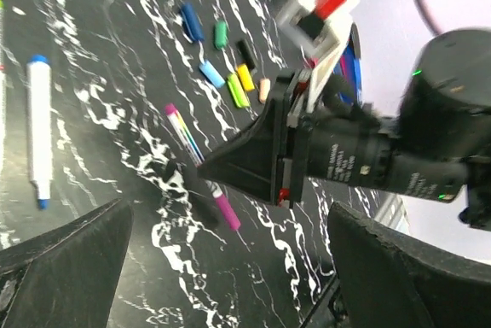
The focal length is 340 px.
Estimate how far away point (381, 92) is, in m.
0.68
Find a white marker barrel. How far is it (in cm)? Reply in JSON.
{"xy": [37, 66], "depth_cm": 24.1}
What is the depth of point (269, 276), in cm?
39.8
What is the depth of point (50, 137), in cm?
24.9
